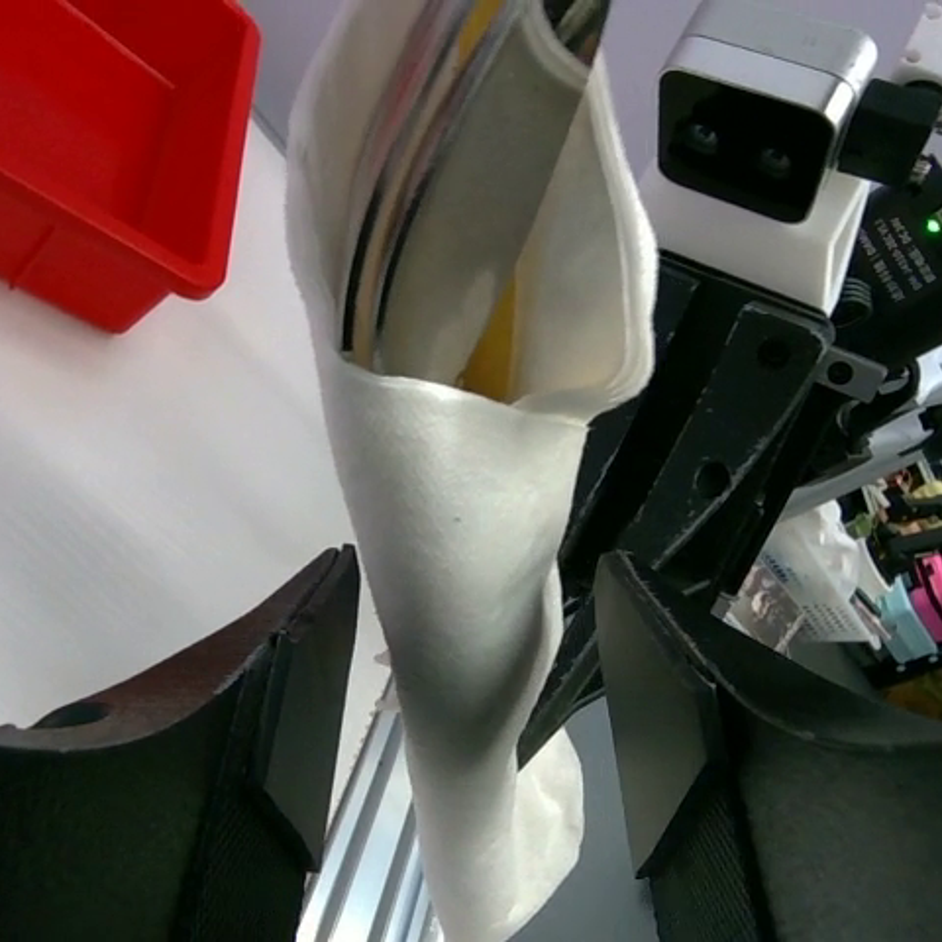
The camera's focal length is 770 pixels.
Straight-line range from the fingertips to the red tray at x=52, y=138: 44.6 cm.
Measured at the fingertips, my distance to the napkin at x=458, y=479 is 5.2 cm.
